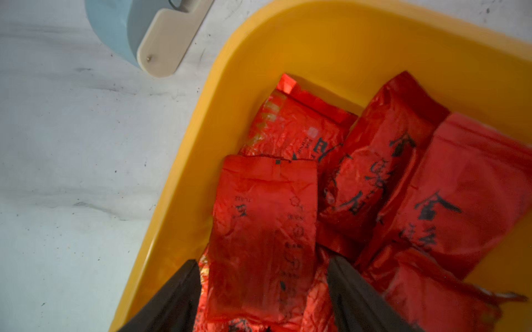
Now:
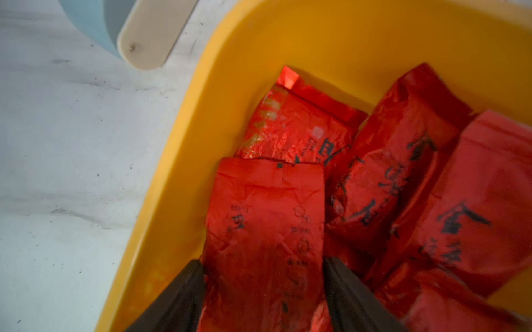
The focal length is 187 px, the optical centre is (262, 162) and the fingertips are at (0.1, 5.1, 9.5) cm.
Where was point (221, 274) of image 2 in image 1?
[226, 256]
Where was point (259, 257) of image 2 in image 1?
[260, 241]
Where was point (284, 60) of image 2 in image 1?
[283, 68]
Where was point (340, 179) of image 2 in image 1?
[332, 174]
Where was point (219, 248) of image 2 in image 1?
[224, 234]
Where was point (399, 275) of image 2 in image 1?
[382, 257]
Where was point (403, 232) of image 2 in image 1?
[386, 220]
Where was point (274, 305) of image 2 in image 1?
[273, 284]
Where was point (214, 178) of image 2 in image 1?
[220, 173]
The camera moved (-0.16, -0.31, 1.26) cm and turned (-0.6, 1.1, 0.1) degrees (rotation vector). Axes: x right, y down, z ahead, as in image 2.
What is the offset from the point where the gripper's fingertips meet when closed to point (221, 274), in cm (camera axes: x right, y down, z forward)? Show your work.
Match in image 1: (226, 256)
Lens distortion: small
Corrected for the turn = (226, 256) rotated by (0.6, -1.1, -0.1) degrees = (223, 254)
Disparity in y = 254 - 274 = -20 px
Pixels from centre = 254 - 162 = 92 px
Depth = (focal length × move down - pixels from centre × move ahead) / disparity = (187 × (-0.31) - 92 × 1.26) / (-20) = (-57.97 - 115.92) / (-20) = -173.89 / (-20) = 8.7 cm
Right of the camera ≈ -1.9 cm
Down from the camera ≈ 4.9 cm
Offset = (right, down, depth) - fingertips = (-1.9, 4.9, 8.7) - (0.1, 5.1, 9.5) = (-2.0, -0.2, -0.8) cm
Would the fingertips close on that exact spot? yes
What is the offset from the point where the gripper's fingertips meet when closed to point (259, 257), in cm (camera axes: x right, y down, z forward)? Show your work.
Match in image 1: (260, 241)
Lens distortion: small
Corrected for the turn = (260, 241) rotated by (0.6, -1.1, -0.1) degrees = (257, 239)
Disparity in y = 239 - 257 = -18 px
Pixels from centre = 239 - 162 = 77 px
Depth = (focal length × move down - pixels from centre × move ahead) / disparity = (187 × (-0.31) - 77 × 1.26) / (-18) = (-57.97 - 97.02) / (-18) = -154.99 / (-18) = 8.6 cm
Right of the camera ≈ -0.2 cm
Down from the camera ≈ 4.1 cm
Offset = (right, down, depth) - fingertips = (-0.2, 4.1, 8.6) - (0.1, 5.1, 9.5) = (-0.3, -1.0, -0.9) cm
Would the fingertips close on that exact spot? maybe
